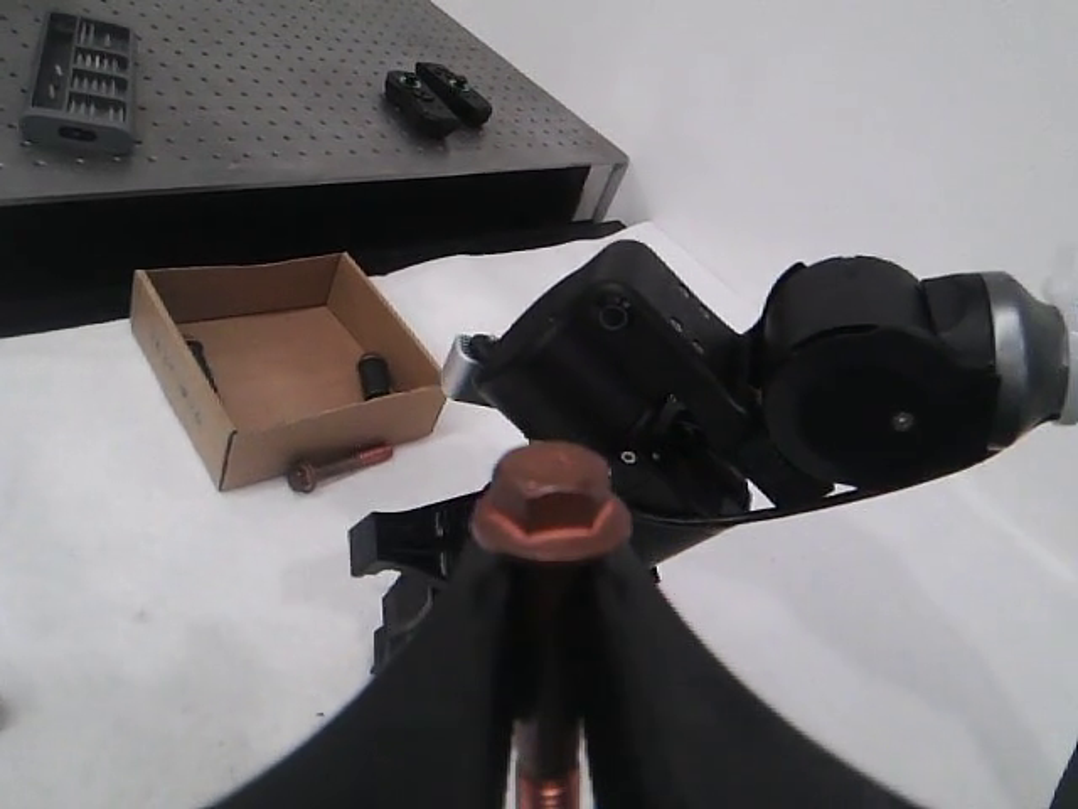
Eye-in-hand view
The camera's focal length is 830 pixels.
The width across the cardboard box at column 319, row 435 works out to 6.5 inches.
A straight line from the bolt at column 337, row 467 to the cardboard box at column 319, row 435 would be 1.1 inches long.
